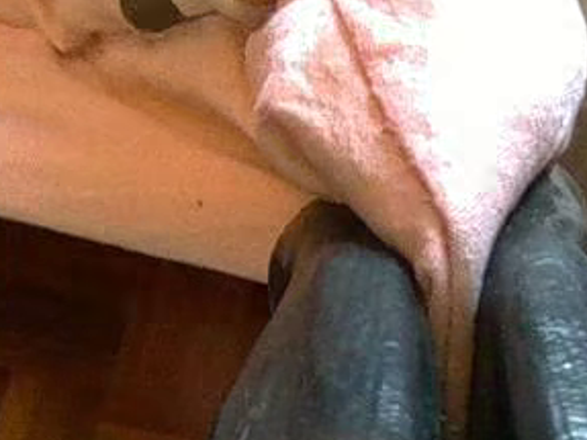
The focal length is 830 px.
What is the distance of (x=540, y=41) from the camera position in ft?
0.251

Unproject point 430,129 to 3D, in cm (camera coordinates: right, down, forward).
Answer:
(1.2, -0.8, 6.9)

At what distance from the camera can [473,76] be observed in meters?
0.073

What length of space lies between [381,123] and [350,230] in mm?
10

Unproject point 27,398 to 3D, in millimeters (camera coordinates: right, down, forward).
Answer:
(-222, 150, 706)

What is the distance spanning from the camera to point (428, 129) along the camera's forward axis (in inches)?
2.73

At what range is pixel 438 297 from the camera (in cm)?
6.4

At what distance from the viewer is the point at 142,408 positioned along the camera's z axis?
72.0 cm

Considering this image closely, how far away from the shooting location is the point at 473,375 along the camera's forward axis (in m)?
0.062

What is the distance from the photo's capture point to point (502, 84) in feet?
0.238

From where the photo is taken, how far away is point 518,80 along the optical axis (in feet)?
0.240

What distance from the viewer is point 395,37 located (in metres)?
0.075

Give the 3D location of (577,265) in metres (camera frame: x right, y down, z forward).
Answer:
(0.023, 0.004, 0.063)
